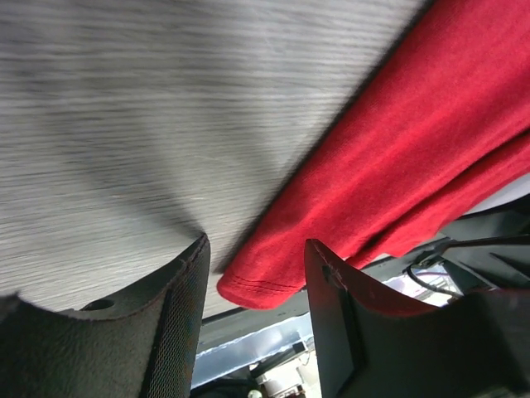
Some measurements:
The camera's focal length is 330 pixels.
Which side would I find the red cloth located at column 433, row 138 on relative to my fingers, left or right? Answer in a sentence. Relative to my fingers, the red cloth located at column 433, row 138 is on my right.
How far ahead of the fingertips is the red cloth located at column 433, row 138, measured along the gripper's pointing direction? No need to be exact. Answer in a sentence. Looking down the gripper's axis, the fingertips are behind the red cloth located at column 433, row 138 by 0.03 metres.
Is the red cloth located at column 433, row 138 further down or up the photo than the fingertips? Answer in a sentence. The red cloth located at column 433, row 138 is further up in the photo.
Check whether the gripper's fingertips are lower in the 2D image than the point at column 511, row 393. No.
